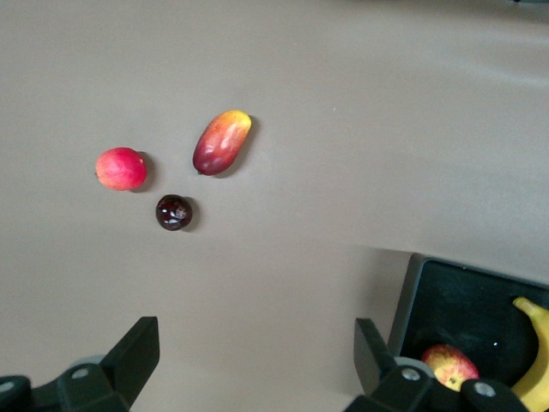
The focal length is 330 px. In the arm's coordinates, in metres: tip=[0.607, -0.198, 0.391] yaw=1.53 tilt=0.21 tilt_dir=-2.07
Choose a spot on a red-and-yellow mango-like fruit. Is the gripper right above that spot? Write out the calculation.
Red-and-yellow mango-like fruit: pixel (221, 139)
Going straight down, the gripper lands at: (315, 246)
Gap right in the image ≈ -0.138 m
Gap up in the image ≈ 0.175 m
Image right, in the arm's axes = (cos(yaw), sin(yaw)) = (cos(1.53), sin(1.53)) = (0.041, 0.999)
Image up, in the arm's axes = (-sin(yaw), cos(yaw)) = (-0.999, 0.041)
Move = gap right · image right + gap up · image up = -0.138 · (0.041, 0.999) + 0.175 · (-0.999, 0.041) = (-0.180, -0.131) m
New position = tip + move = (0.607, -0.198) + (-0.180, -0.131) = (0.427, -0.329) m
Length of the move = √((-0.180)² + (-0.131)²) = 0.223 m
Lined up (within 0.02 m)? 0.223 ≥ 0.02, so no
